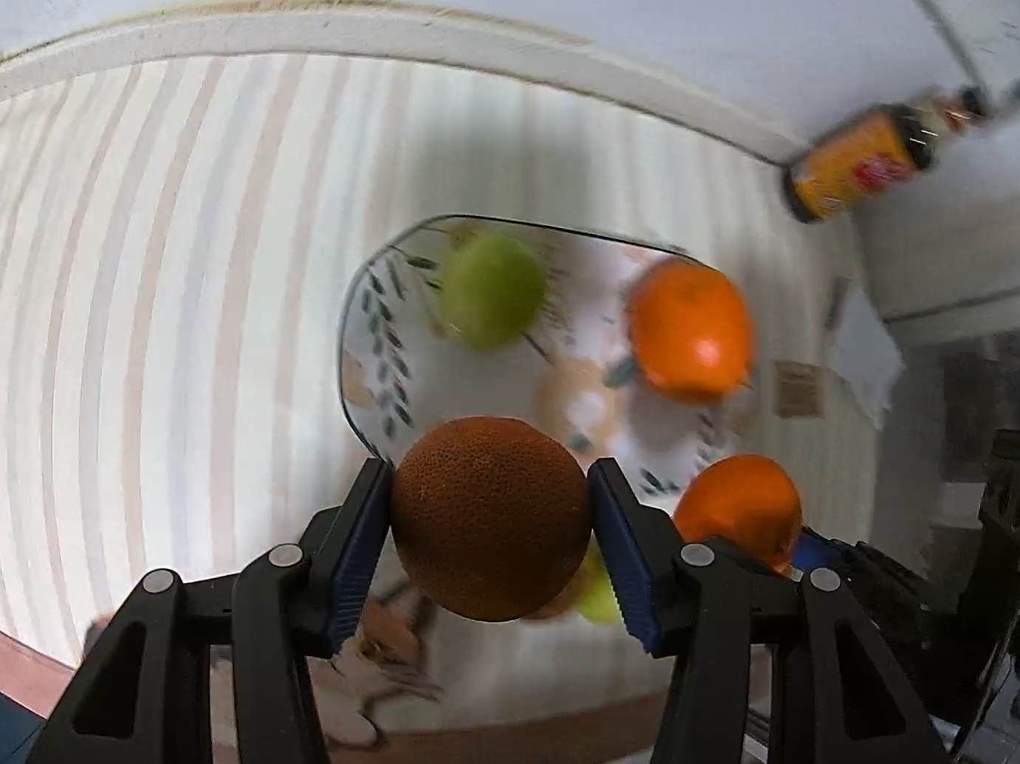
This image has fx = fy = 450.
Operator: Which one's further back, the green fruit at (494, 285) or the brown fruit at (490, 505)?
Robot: the green fruit
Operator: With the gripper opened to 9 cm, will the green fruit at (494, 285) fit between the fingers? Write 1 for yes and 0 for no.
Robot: 1
